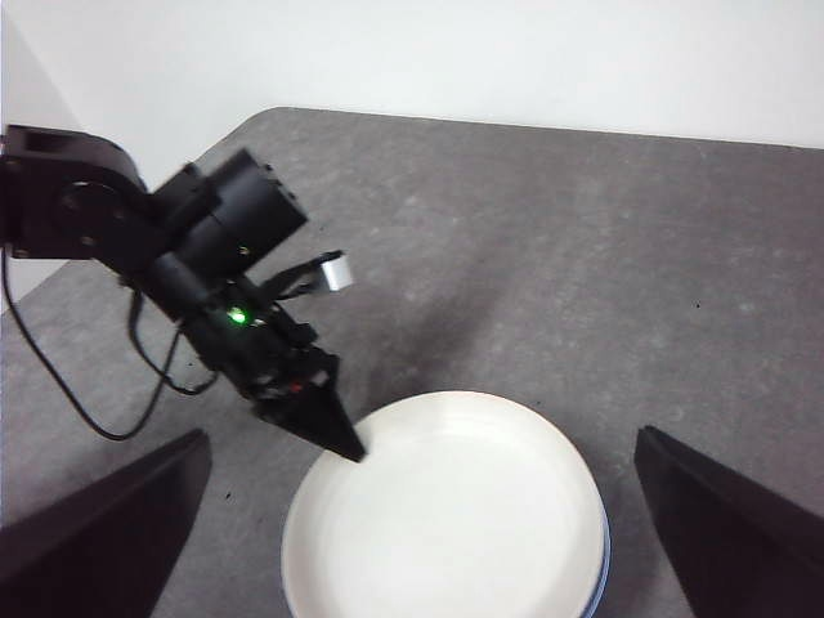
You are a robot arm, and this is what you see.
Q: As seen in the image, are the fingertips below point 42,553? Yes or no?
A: no
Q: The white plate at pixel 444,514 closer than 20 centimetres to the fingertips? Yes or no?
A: no
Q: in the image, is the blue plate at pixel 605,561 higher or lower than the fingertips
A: lower
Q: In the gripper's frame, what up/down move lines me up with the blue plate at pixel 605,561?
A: 19.0 centimetres down
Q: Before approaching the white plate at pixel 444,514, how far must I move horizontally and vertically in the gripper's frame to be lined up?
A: 1.5 centimetres to the right / 21.2 centimetres down
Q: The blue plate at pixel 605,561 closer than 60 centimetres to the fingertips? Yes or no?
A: yes
